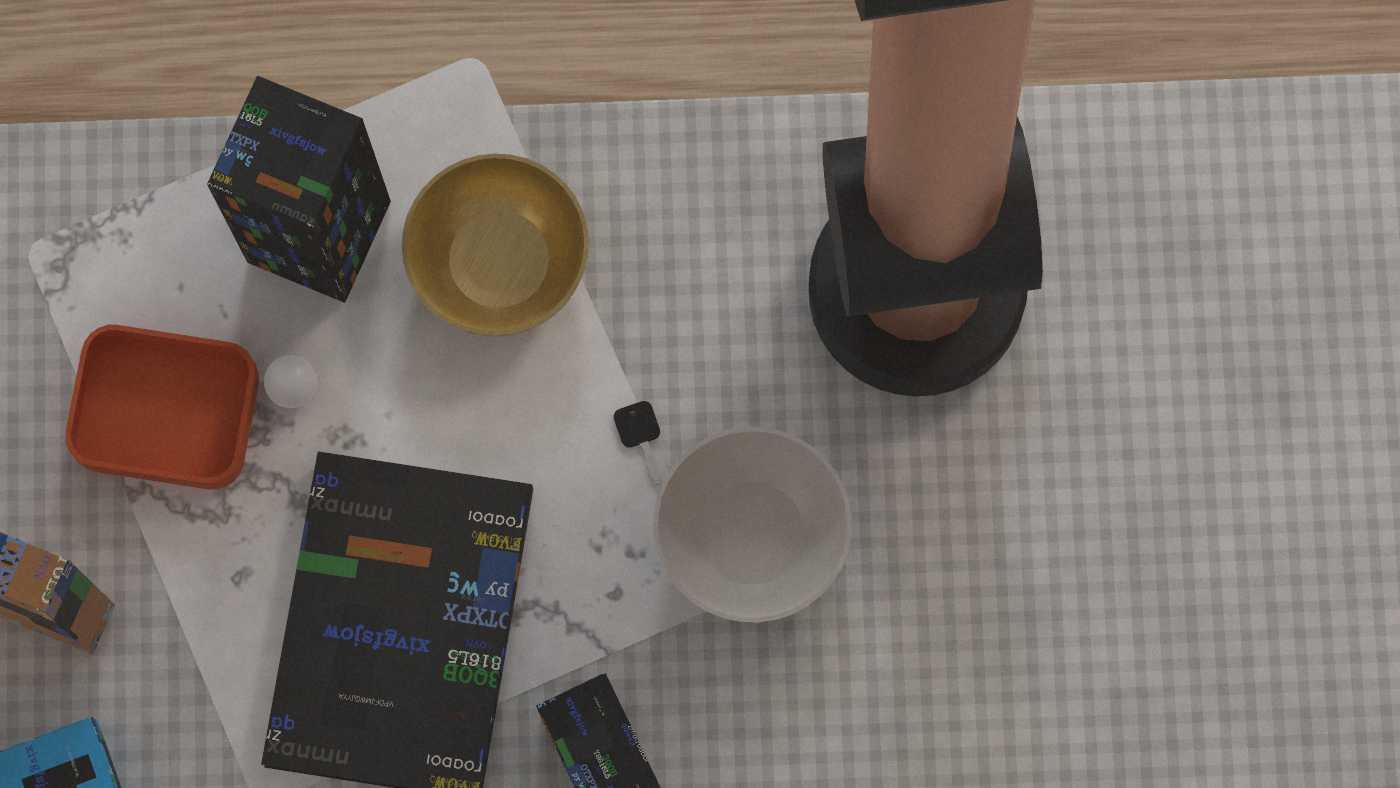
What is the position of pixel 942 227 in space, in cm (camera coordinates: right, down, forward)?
(13.8, -9.4, 220.5)

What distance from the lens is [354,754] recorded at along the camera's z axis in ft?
7.947

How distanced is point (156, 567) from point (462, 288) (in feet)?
0.865

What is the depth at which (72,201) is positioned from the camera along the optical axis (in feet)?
8.254

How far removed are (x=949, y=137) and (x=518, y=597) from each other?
0.536 metres

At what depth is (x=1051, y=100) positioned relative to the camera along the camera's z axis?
2523mm

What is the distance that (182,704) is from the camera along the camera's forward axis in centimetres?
244.8

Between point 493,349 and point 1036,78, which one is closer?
point 493,349

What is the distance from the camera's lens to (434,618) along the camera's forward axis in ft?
8.004

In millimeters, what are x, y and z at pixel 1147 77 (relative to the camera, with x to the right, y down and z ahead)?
(398, -282, 3457)

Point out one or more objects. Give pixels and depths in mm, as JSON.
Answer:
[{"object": "box", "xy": [300, 188], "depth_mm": 2311}, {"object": "tray", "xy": [162, 407], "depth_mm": 2483}]

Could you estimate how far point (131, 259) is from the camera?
2507 millimetres

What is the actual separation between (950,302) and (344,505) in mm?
408

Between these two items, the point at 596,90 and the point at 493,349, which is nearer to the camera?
the point at 493,349

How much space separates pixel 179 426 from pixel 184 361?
43mm

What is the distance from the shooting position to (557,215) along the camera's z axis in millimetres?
2492

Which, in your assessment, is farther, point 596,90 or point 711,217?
point 596,90

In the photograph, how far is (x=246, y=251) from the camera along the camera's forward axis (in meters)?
2.468
